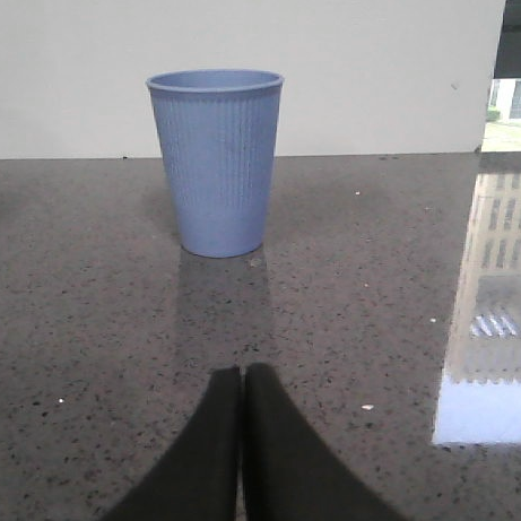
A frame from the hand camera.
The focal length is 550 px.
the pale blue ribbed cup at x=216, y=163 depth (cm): 31.1
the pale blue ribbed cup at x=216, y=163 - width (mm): 66
